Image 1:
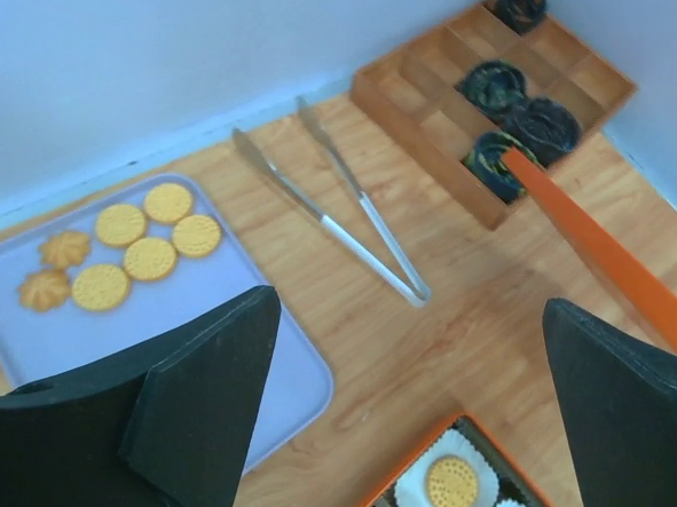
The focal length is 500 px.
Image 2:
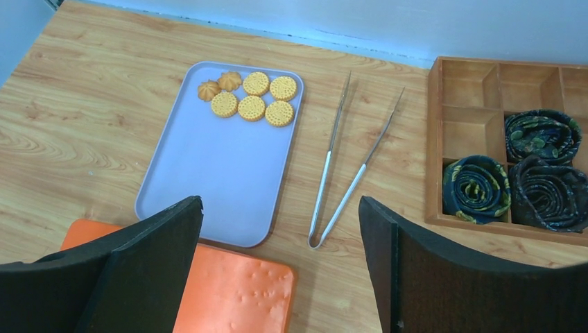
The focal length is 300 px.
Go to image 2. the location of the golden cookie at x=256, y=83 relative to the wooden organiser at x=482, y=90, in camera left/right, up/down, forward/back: 37.7 centimeters to the left, 2.1 centimeters up and 4.0 centimeters forward
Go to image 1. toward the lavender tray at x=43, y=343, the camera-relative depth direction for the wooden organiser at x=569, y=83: closer
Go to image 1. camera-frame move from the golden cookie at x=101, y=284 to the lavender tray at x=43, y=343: 3.5 centimeters to the left, 5.1 centimeters down and 2.7 centimeters back
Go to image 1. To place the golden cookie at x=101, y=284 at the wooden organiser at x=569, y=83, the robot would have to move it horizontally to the right in the image.
